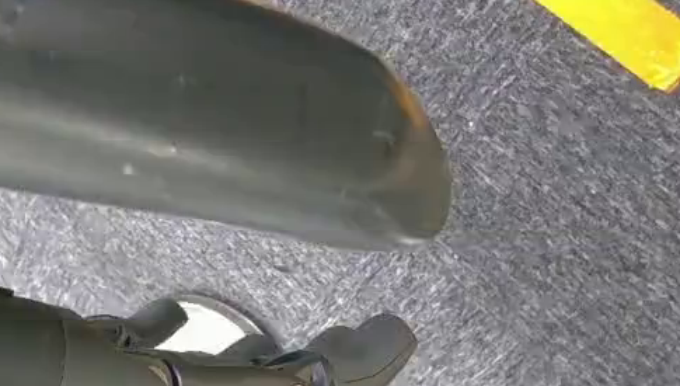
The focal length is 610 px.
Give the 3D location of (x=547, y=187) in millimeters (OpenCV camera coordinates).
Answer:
(217, -6, 683)

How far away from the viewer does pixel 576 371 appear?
28.27 inches

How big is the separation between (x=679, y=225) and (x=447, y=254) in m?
0.230

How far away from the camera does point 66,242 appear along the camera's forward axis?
3.229ft

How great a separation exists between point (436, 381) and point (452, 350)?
0.162 feet

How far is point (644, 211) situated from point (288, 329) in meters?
0.461

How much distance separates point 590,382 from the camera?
715mm

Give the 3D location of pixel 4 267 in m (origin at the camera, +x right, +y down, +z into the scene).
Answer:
(-0.633, 0.141, 1.068)

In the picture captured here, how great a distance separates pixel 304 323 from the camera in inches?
33.22

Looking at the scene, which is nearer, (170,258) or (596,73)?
(596,73)

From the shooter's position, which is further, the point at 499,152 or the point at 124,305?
the point at 124,305

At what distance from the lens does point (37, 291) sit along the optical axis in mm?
1048

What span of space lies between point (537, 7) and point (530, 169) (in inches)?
6.56

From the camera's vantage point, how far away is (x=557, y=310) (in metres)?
0.711

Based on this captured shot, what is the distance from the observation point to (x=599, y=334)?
0.700 meters

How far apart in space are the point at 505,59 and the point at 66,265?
0.774 metres

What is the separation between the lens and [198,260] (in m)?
0.886

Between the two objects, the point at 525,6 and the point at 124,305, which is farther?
the point at 124,305

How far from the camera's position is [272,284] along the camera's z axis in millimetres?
847

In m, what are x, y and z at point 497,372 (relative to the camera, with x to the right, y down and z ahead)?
(0.182, 0.213, 0.754)

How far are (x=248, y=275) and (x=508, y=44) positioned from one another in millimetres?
453
